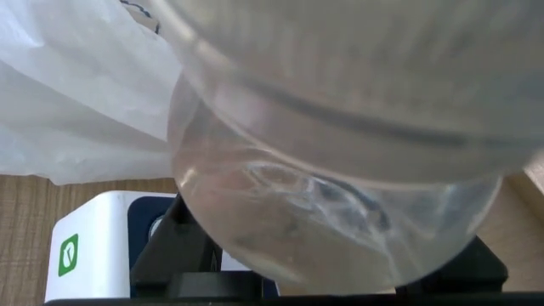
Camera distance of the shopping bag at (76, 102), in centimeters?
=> around 15.2 cm
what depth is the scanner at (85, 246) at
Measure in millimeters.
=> around 138 mm
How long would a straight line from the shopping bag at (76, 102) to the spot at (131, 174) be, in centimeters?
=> around 5.7 cm
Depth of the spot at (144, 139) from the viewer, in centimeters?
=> around 17.9 cm
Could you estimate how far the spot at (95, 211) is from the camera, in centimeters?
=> around 14.4 cm
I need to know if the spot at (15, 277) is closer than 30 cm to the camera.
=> yes
